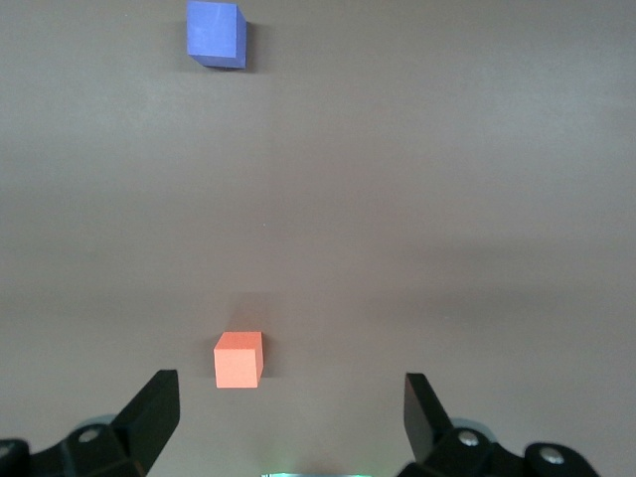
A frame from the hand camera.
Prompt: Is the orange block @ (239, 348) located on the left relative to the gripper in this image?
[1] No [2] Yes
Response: [2] Yes

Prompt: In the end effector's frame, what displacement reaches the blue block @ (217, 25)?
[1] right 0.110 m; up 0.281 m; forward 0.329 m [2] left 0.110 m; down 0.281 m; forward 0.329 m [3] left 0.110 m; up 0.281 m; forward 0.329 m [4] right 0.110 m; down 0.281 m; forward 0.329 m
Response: [3] left 0.110 m; up 0.281 m; forward 0.329 m

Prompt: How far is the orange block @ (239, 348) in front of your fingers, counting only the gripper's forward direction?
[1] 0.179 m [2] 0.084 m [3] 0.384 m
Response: [3] 0.384 m

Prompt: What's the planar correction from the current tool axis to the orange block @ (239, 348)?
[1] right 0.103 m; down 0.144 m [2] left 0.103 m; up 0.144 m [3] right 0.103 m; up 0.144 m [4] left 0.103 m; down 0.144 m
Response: [4] left 0.103 m; down 0.144 m

